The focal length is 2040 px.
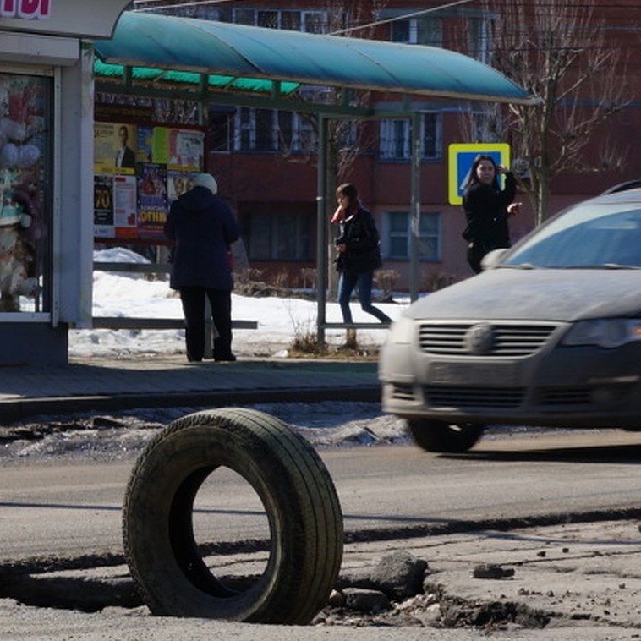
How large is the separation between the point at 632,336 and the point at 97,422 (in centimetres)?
461

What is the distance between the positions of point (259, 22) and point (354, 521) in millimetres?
52863

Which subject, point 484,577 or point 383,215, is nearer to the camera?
point 484,577

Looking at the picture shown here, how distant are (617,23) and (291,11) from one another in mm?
10070

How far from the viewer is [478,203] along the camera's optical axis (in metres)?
22.6

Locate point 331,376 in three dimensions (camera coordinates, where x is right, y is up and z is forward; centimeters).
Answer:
(10, -52, 1878)

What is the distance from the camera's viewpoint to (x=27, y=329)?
19.1m

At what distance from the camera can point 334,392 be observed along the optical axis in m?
17.3

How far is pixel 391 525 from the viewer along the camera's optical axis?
9.30 m

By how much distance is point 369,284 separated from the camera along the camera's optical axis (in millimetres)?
23966

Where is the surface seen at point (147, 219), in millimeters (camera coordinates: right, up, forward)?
(-1802, 1053, 21228)

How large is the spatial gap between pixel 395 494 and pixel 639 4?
5393cm

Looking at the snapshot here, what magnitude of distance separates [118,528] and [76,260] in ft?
34.2

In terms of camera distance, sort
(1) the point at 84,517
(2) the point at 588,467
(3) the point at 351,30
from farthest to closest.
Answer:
1. (3) the point at 351,30
2. (2) the point at 588,467
3. (1) the point at 84,517

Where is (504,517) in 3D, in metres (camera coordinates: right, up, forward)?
(0.86, -0.92, 9.59)

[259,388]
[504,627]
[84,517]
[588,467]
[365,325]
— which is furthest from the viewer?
[365,325]

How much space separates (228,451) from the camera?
6914 millimetres

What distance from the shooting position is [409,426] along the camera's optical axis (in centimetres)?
1328

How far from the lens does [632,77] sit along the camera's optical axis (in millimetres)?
63082

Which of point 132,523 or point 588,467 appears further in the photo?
point 588,467

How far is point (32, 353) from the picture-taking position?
19206mm

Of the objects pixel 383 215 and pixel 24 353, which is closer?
pixel 24 353

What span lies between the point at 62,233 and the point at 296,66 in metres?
3.48
